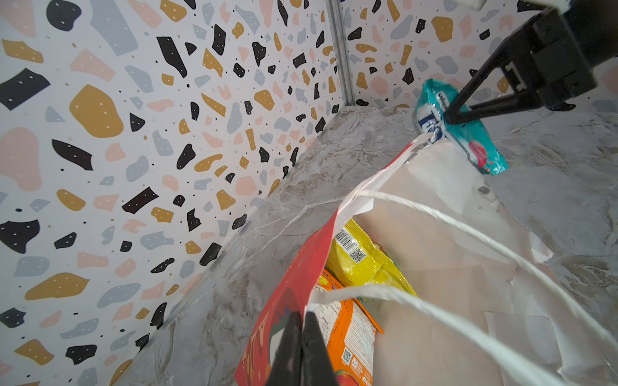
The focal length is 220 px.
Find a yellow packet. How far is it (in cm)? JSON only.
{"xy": [359, 264], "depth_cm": 24.9}
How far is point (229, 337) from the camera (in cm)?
38.4
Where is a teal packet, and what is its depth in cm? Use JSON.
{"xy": [468, 135], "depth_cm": 25.2}
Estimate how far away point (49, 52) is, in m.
0.27
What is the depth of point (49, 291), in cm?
32.1
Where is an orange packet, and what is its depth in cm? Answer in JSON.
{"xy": [348, 326], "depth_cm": 24.2}
